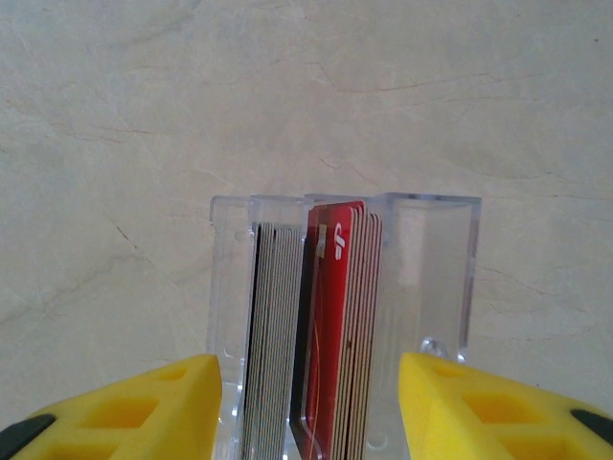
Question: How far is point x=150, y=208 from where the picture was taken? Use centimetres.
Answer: 21.2 centimeters

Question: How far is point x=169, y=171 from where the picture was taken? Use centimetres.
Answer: 21.0 centimeters

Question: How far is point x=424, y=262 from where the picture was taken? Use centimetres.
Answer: 19.1 centimeters

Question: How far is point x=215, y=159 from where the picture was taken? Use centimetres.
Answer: 20.6 centimeters

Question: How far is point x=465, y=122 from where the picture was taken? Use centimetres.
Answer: 18.8 centimeters

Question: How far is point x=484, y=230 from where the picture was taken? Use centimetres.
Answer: 18.7 centimeters

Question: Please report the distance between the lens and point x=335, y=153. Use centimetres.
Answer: 19.7 centimeters

